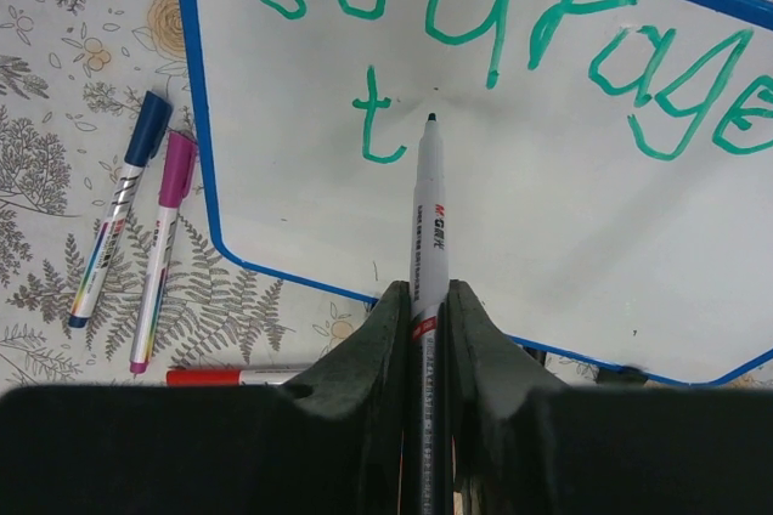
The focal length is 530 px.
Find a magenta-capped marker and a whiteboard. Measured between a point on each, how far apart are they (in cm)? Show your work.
Magenta-capped marker: pixel (178, 175), depth ≈ 29.5 cm
Whiteboard: pixel (678, 228), depth ≈ 21.6 cm
Offset across the image ≈ 24.7 cm
Depth offset = 29.5 - 21.6 = 7.9 cm
Distance = sqrt(offset across the image^2 + depth offset^2) = sqrt(24.7^2 + 7.9^2) = 25.9 cm
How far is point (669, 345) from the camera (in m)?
0.29
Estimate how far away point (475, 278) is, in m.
0.27
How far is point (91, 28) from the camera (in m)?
0.29
